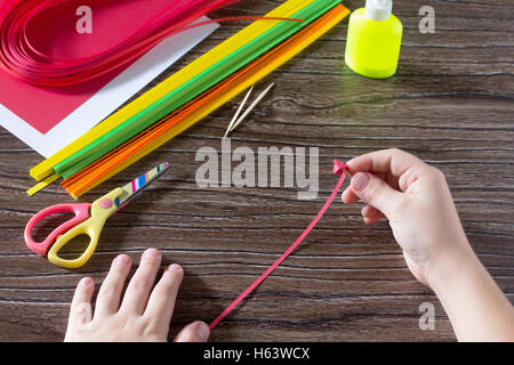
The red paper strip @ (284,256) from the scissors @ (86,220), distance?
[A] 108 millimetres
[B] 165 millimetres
B

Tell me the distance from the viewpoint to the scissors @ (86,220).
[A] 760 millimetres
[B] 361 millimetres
A

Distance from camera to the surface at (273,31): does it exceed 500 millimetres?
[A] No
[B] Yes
B

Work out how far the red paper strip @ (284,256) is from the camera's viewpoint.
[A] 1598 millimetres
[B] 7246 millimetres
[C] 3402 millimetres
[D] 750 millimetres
D

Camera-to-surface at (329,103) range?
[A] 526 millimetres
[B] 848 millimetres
B

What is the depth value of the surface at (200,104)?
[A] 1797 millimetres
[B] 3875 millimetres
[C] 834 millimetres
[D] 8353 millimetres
C

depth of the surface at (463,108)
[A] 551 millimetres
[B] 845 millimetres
B

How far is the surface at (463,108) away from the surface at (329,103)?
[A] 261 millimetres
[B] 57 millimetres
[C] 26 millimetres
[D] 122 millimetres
D

